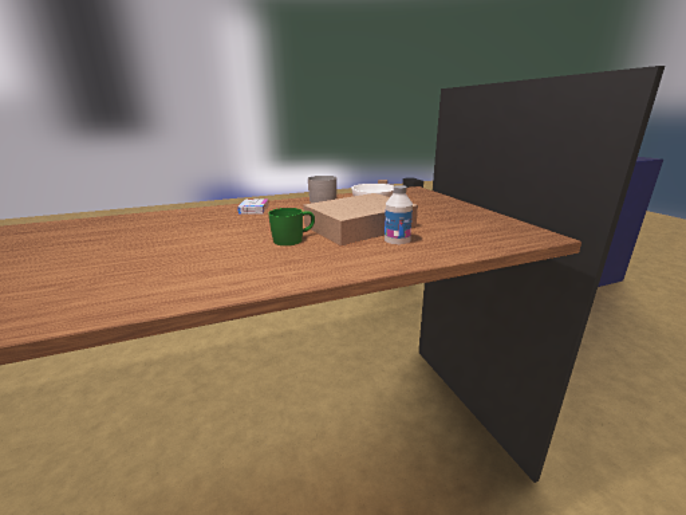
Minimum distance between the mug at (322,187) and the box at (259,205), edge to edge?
13.9 centimetres
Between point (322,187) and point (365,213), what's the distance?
30.8 centimetres
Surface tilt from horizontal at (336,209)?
1 degree
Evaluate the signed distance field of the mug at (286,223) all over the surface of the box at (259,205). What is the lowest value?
23.8 centimetres
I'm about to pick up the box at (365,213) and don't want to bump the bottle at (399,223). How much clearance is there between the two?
1.2 centimetres
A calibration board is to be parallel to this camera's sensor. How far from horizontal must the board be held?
67 degrees
